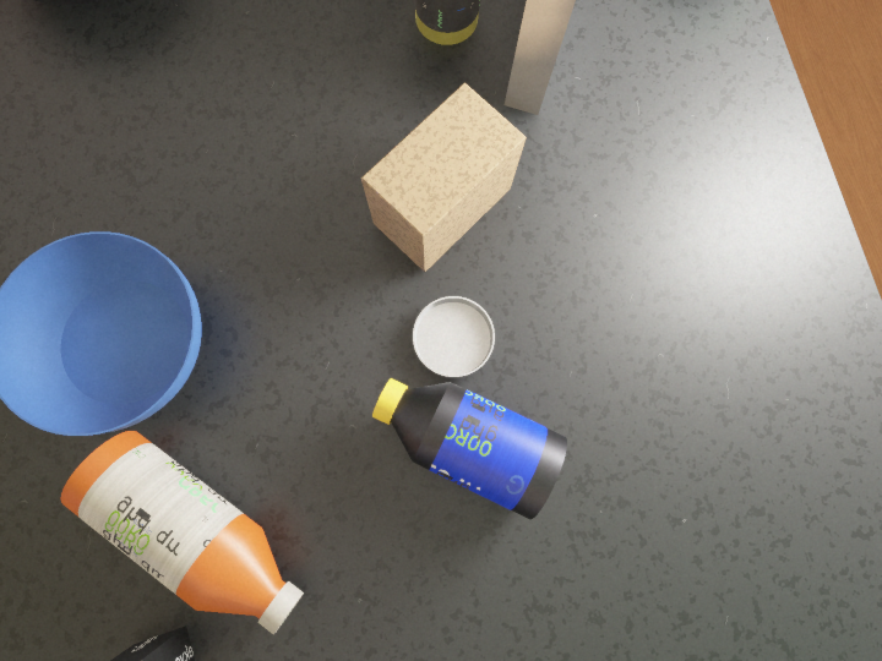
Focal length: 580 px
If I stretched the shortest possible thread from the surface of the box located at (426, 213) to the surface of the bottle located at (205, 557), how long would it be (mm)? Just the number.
219
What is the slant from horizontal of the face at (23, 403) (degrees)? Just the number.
79
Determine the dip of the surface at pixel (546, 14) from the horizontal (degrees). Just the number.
90
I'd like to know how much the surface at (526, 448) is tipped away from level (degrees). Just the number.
20
